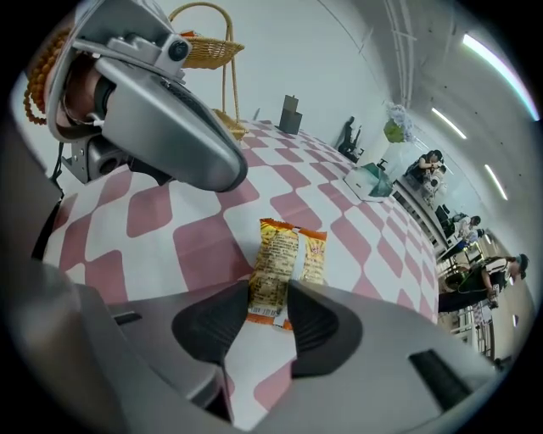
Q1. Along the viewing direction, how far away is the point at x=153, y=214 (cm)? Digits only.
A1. 12.9

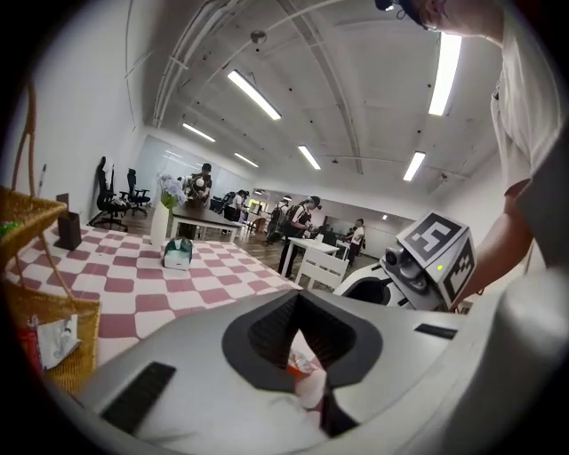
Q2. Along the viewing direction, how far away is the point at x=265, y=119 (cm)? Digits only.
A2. 316.2

